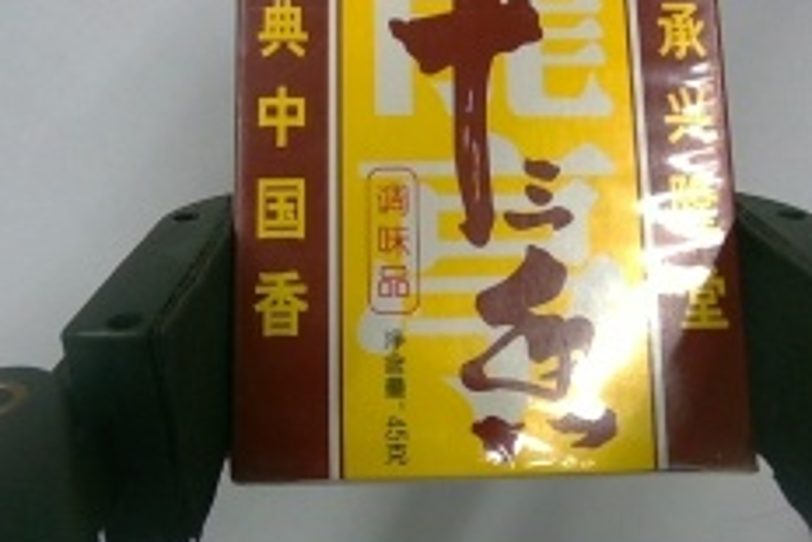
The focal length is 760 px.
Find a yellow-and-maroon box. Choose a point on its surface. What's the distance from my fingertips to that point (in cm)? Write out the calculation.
Where the fingertips would meet: at (463, 250), depth: about 10.8 cm
Yellow-and-maroon box: at (488, 326), depth: about 7.7 cm
Ahead = object depth - fingertip depth = 7.7 - 10.8 = -3.1 cm
Right of the fingertips: about 0.1 cm
Down from the fingertips: about 0.9 cm
Straight-line distance = sqrt(ahead^2 + right^2 + down^2) = sqrt((-3.1)^2 + 0.1^2 + 0.9^2) = 3.2 cm
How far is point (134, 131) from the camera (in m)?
0.181
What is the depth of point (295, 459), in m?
0.074
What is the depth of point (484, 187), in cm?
7.9
